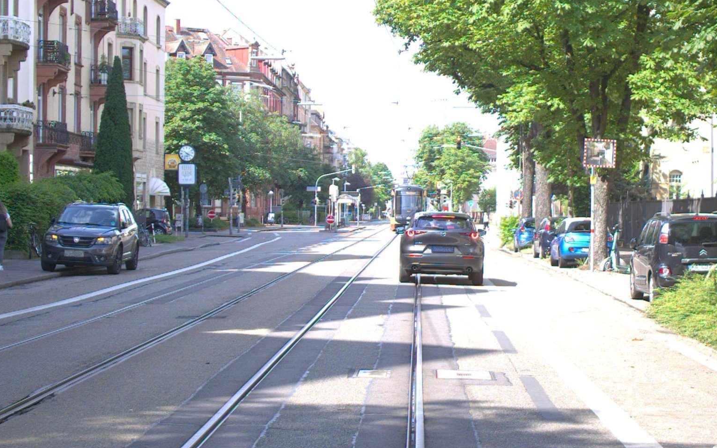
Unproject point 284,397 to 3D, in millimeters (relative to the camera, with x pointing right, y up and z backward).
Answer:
(-613, -1424, -13182)

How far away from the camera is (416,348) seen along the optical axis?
58.8ft

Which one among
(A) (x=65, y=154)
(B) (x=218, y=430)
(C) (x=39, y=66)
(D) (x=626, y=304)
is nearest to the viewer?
(B) (x=218, y=430)

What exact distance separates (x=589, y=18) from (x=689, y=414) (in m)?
26.9

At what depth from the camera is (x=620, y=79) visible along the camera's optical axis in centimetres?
4210

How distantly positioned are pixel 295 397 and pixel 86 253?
25118 millimetres

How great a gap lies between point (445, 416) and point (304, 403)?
1240mm

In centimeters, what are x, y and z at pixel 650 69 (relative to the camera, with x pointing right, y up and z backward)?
(761, 402, -4168)

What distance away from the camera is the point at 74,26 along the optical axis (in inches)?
2982

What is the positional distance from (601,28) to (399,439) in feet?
104

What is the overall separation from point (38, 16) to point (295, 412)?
59402 mm

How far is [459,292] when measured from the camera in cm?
2952

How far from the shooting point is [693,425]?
39.2ft

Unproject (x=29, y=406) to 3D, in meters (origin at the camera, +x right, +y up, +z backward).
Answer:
(-2.57, -1.41, -12.47)

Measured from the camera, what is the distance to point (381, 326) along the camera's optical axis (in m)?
21.0

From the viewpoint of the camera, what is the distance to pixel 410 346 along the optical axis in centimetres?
1819

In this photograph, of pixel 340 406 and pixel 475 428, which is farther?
pixel 340 406

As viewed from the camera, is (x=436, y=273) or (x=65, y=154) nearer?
(x=436, y=273)

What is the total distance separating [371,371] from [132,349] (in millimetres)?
3344

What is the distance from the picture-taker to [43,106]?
2528 inches

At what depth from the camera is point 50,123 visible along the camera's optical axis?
71418 mm

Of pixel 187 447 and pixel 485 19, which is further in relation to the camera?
pixel 485 19

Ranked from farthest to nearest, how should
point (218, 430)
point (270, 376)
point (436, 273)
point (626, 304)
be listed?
point (436, 273) → point (626, 304) → point (270, 376) → point (218, 430)
